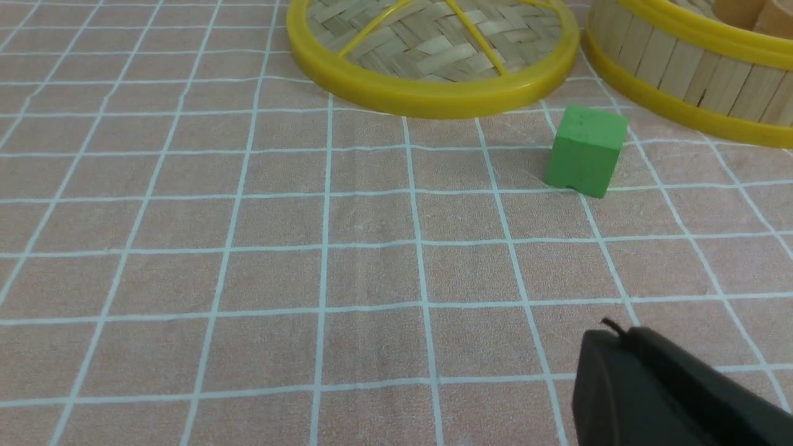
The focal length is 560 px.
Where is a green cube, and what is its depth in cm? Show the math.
Position in the image: (593, 129)
Endpoints: (576, 190), (597, 110)
Apparent size = sqrt((597 - 576)**2 + (190 - 110)**2) = 83 px
Physical size ~ 4.5 cm
Distance = focal length * physical size / apparent size = 560 * 4.5 / 83 = 30.4 cm
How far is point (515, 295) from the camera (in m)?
0.261
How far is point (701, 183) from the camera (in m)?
0.324
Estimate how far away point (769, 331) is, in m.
0.253
